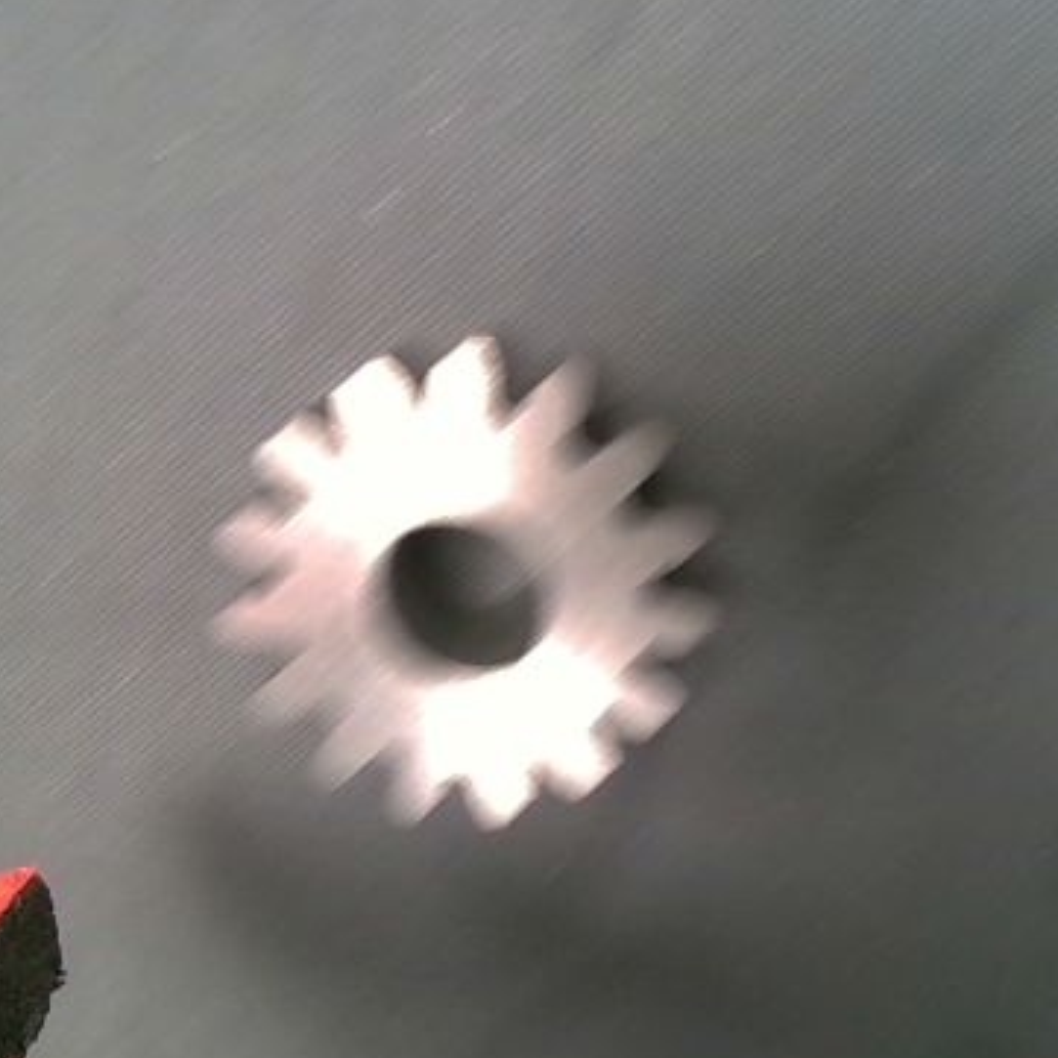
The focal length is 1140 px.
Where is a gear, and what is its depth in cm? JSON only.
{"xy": [408, 464], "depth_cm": 11.4}
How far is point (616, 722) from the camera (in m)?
0.12
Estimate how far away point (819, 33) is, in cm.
10.4
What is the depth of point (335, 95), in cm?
11.0
